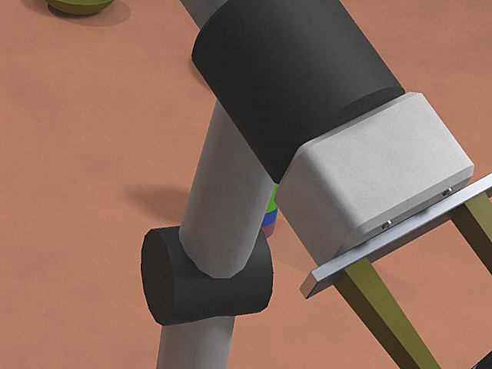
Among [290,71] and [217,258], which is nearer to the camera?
[290,71]

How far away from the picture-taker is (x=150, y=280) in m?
0.881

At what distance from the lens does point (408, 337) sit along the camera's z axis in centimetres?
55.1

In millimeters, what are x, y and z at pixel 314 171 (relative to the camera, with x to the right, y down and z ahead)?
(29, -5, 557)

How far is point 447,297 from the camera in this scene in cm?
115.9

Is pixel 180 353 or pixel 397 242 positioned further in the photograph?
pixel 180 353

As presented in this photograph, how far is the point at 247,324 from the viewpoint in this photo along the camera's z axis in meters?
1.085

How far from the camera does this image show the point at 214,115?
0.780 metres

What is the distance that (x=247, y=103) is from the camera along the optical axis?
1.906 feet

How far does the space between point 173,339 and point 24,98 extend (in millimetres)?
537

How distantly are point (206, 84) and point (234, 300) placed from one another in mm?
607

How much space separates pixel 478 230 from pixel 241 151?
8.65 inches

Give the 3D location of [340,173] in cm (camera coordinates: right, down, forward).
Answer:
(4.0, -0.5, 55.7)

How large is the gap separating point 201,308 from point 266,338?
226mm

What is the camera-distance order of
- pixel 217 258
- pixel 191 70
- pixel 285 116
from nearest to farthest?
pixel 285 116 → pixel 217 258 → pixel 191 70

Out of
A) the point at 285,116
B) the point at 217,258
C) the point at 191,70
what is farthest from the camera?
the point at 191,70

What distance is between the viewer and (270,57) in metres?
0.573

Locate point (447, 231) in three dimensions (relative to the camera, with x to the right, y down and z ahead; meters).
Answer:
(0.192, 0.045, 1.252)

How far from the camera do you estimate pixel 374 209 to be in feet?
1.814

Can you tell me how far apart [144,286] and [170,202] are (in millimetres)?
337

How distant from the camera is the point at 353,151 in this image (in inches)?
22.17

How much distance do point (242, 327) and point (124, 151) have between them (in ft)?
0.940
